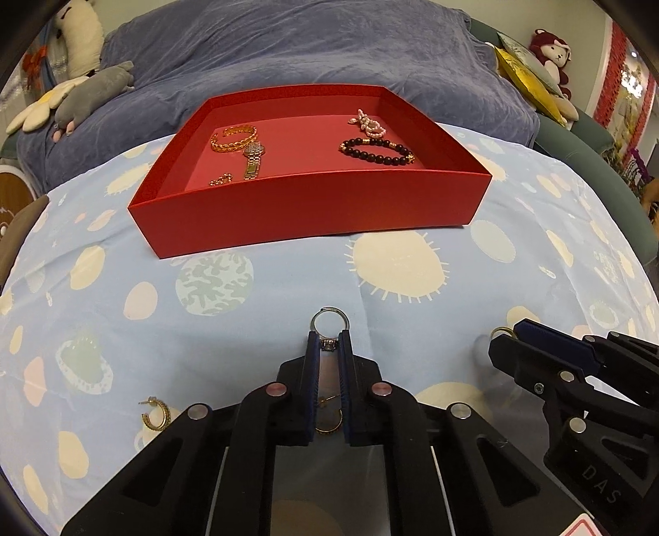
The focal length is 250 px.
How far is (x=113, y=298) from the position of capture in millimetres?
131

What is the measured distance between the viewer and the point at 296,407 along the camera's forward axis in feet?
0.24

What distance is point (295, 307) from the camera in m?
0.14

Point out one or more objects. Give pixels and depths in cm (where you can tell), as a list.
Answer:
- tablecloth (288,288): 14.5 cm
- silver ring (328,324)
- red tray (313,206): 14.6 cm

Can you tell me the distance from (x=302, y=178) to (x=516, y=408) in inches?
7.11

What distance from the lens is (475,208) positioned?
0.543 feet

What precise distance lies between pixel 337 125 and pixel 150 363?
1.028 ft

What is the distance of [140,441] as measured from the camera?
0.08 meters

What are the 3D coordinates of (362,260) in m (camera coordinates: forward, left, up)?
(0.161, -0.020, 0.010)

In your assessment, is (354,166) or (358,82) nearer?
(354,166)

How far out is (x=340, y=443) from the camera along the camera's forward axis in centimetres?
9.9

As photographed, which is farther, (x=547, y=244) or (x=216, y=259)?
(x=547, y=244)

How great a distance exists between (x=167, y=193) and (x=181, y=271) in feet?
0.24

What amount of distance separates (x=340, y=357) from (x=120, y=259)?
0.18m

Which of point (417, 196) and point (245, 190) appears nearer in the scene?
point (245, 190)

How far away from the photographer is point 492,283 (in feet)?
0.52

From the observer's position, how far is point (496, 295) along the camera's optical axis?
0.15 m

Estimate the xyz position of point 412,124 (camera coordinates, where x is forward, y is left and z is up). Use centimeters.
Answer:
(23.1, -8.9, 16.5)
